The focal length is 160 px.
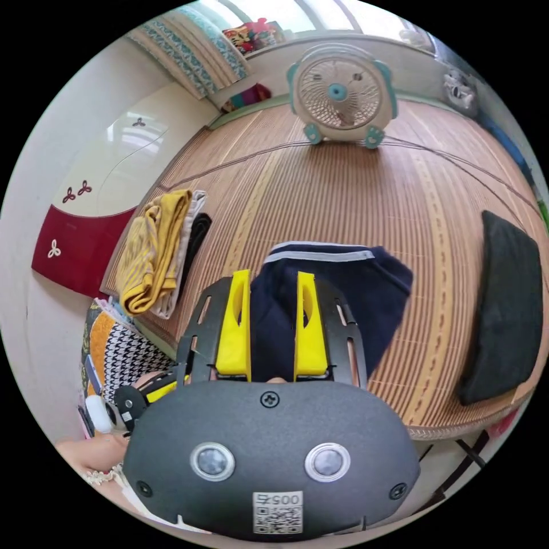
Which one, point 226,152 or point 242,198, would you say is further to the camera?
point 226,152

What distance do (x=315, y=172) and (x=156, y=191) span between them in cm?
100.8

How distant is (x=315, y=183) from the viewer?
362 mm

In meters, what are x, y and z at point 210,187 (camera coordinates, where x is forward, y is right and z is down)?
(0.569, -0.276, -0.376)

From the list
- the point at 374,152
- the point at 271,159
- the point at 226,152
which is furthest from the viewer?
the point at 226,152

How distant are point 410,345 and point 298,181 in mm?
443

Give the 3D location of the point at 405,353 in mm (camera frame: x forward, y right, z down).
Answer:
(186, 204, 119)

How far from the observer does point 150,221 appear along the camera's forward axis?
0.304m

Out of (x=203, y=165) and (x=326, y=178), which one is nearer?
(x=326, y=178)

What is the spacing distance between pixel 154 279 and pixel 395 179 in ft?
2.071

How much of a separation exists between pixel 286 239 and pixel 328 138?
1.289 feet

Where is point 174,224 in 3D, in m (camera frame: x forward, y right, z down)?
(0.330, -0.250, -0.130)

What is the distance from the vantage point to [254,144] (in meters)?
0.564

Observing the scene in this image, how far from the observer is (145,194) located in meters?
0.721

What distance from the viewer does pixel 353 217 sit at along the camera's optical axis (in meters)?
0.300

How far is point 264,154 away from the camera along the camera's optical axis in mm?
491

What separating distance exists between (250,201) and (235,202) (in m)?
0.058

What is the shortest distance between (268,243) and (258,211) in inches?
4.13

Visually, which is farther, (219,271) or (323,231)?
(219,271)

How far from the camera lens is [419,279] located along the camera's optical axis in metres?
0.218

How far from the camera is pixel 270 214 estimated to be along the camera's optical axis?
1.246 ft

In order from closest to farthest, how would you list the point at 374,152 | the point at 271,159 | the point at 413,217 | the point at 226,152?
the point at 413,217, the point at 374,152, the point at 271,159, the point at 226,152

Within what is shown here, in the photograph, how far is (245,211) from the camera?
0.414 metres
